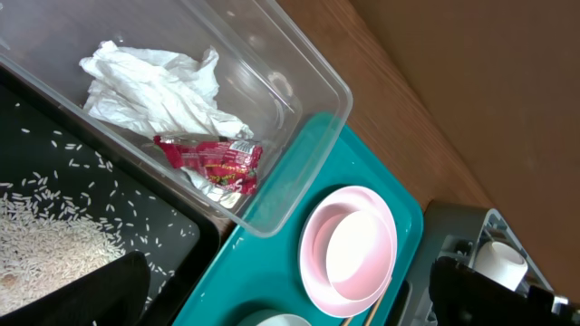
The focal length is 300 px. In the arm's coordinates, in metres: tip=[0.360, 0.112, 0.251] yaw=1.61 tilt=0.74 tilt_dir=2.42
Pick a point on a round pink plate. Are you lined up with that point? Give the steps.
Round pink plate: pixel (353, 198)
Spot straight below the gripper: (162, 205)
Offset right in the picture: about 0.260 m
Offset up in the picture: about 0.002 m
Picture right, in the arm's axes = (cos(yaw), sin(yaw)) = (cos(1.61), sin(1.61)) = (-0.039, 0.999)
Picture up, in the arm's axes = (-sin(yaw), cos(yaw)) = (-0.999, -0.039)
Move = offset right * picture right + offset up * picture up = 0.260 * (-0.039, 0.999) + 0.002 * (-0.999, -0.039) = (-0.012, 0.260) m
Target = tip + move = (0.360, 0.112) + (-0.012, 0.260) = (0.348, 0.372) m
Distance to move = sqrt((-0.012)^2 + 0.260^2) = 0.260 m
Lined up (within 0.02 m)? 0.260 >= 0.02, so no
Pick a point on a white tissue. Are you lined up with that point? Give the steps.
White tissue: pixel (154, 87)
Spot straight below the gripper: (162, 205)
Offset right in the picture: about -0.018 m
Offset up in the picture: about 0.113 m
Picture right, in the arm's axes = (cos(yaw), sin(yaw)) = (cos(1.61), sin(1.61)) = (-0.039, 0.999)
Picture up, in the arm's axes = (-sin(yaw), cos(yaw)) = (-0.999, -0.039)
Move = offset right * picture right + offset up * picture up = -0.018 * (-0.039, 0.999) + 0.113 * (-0.999, -0.039) = (-0.112, -0.022) m
Target = tip + move = (0.360, 0.112) + (-0.112, -0.022) = (0.248, 0.090) m
Distance to move = sqrt((-0.112)^2 + (-0.022)^2) = 0.114 m
Lined up (within 0.02 m)? 0.114 >= 0.02, so no
